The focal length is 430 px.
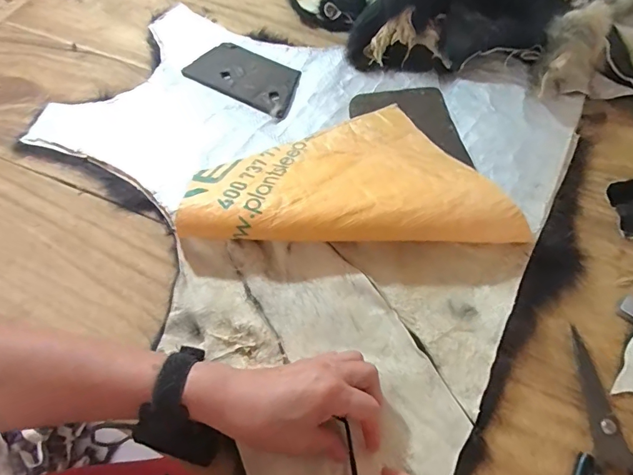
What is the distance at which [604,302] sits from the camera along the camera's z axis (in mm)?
450

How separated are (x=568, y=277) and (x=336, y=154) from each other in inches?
11.27

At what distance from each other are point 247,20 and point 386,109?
307 mm

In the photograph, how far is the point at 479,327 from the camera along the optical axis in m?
0.43

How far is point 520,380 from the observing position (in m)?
0.41

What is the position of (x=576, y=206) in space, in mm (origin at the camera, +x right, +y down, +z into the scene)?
(300, -36, 508)

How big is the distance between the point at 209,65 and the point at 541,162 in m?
0.47

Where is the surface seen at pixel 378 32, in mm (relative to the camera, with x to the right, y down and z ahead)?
(85, -284, 602)

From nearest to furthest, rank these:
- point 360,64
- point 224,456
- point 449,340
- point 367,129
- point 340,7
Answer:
point 224,456
point 449,340
point 367,129
point 360,64
point 340,7

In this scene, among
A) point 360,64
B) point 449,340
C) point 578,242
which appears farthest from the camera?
point 360,64

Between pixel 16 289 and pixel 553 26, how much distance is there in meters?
0.71

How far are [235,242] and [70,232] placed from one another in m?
0.20

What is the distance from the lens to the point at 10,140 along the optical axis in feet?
1.88

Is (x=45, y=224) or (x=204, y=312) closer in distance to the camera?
(x=204, y=312)

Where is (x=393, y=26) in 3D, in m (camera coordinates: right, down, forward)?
(0.105, -0.288, 0.592)

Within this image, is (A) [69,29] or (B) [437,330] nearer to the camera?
(B) [437,330]

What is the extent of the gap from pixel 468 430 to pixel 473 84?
0.44 metres

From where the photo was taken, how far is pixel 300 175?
19.47 inches

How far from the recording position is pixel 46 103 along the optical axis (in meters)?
0.60

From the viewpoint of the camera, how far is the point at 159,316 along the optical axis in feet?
1.47

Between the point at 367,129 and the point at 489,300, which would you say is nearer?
the point at 489,300

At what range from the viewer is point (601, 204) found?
513mm

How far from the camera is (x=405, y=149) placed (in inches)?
20.90
